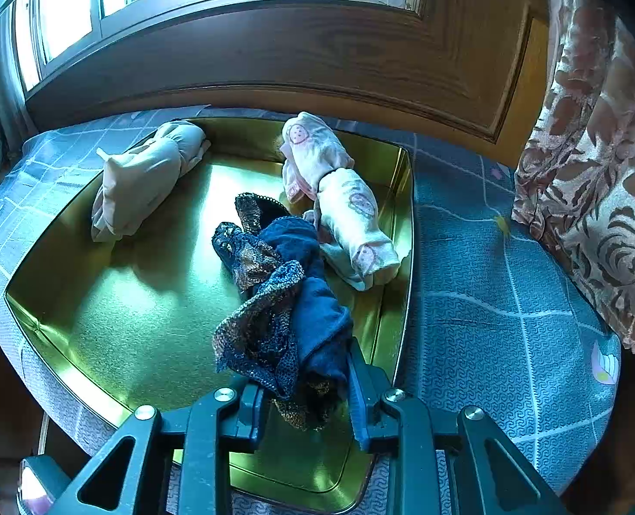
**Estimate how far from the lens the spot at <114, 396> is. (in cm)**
approximately 11.9 cm

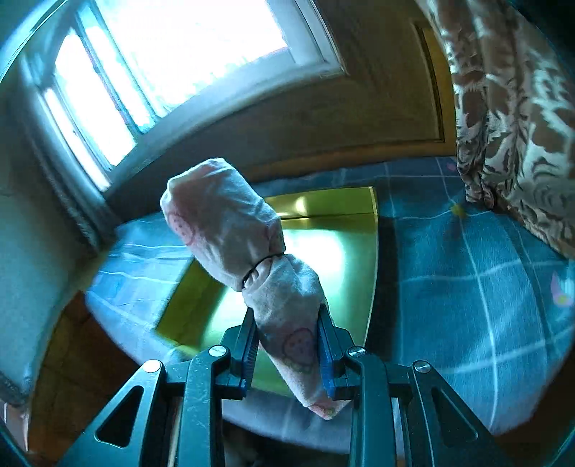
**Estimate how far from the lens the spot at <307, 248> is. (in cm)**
approximately 32.8 cm

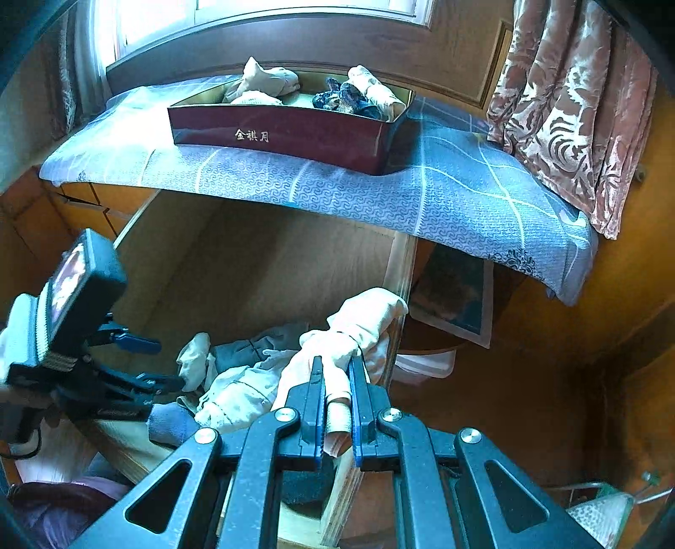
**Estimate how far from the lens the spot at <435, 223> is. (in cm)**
approximately 20.4 cm

